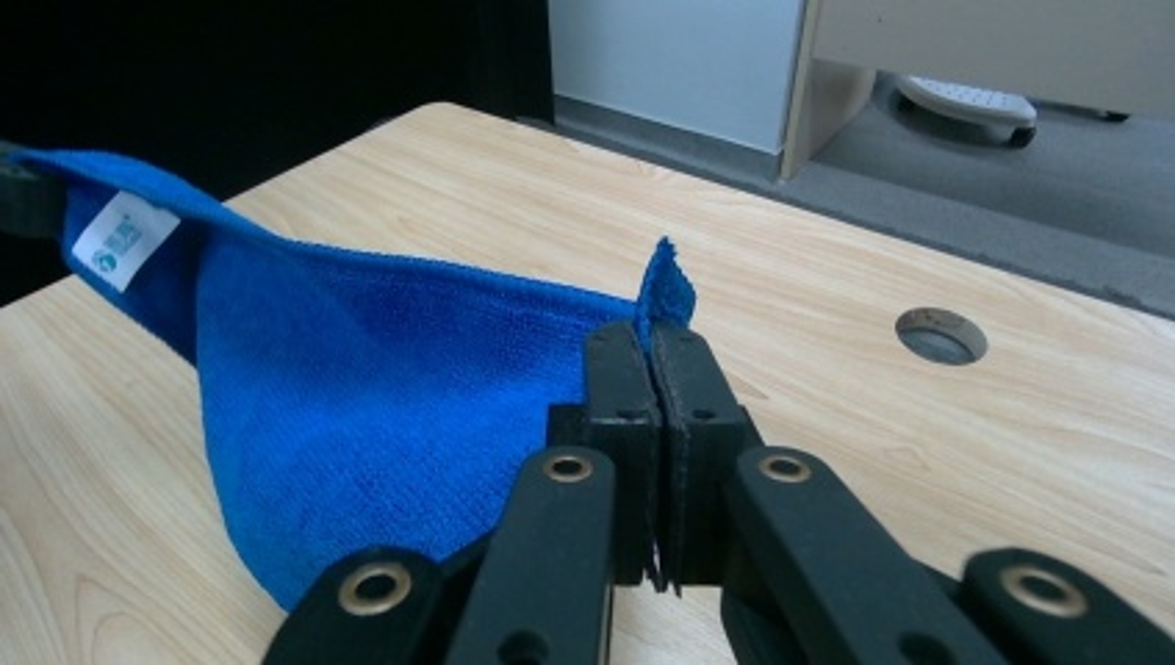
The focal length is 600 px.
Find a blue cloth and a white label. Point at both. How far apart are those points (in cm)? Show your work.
Blue cloth: at (386, 364), depth ≈ 15.7 cm
White label: at (131, 225), depth ≈ 20.4 cm
Difference in the image plane ≈ 11.2 cm
Depth difference = 20.4 - 15.7 = 4.7 cm
Total distance = √(difference in the image plane² + depth difference²) = √(11.2² + 4.7²) = 12.1 cm
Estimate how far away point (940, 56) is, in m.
1.24
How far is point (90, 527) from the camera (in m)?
0.30
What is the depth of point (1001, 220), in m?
1.38
